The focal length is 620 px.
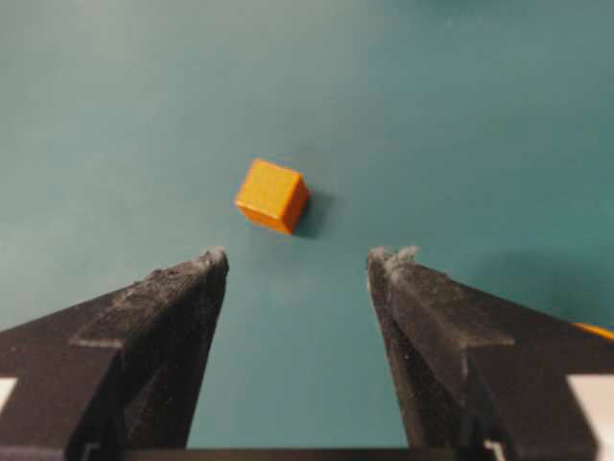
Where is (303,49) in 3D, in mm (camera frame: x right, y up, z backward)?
(0, 103, -339)

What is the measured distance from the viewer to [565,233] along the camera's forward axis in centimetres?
28.9

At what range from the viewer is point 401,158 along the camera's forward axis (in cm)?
31.3

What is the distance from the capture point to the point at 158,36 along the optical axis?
1.167ft

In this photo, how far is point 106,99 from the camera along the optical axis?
0.348 meters

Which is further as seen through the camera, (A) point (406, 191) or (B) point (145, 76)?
(B) point (145, 76)

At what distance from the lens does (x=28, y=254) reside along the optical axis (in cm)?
32.6

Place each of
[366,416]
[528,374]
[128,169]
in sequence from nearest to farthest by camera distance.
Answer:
[528,374] → [366,416] → [128,169]

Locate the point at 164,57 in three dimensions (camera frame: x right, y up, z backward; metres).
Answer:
(-0.078, 0.103, -0.351)

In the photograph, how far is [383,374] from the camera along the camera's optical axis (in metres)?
0.283

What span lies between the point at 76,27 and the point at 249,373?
22.9 centimetres

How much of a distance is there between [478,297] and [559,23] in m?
0.264

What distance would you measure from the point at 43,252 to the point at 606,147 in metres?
0.287

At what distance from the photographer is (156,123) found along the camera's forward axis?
338mm

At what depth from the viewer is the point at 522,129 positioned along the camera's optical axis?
12.12 inches

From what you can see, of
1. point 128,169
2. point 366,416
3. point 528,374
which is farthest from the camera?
point 128,169

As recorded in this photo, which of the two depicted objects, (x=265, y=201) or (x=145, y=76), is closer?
(x=265, y=201)

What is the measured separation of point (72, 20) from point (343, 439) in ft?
0.928

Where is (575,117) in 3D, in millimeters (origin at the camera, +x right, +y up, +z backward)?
(133, 60, -305)

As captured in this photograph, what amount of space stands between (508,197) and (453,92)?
6.2 centimetres

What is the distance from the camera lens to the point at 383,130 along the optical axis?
319 millimetres

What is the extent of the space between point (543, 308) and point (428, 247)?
58 millimetres

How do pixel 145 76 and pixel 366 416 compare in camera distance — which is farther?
pixel 145 76
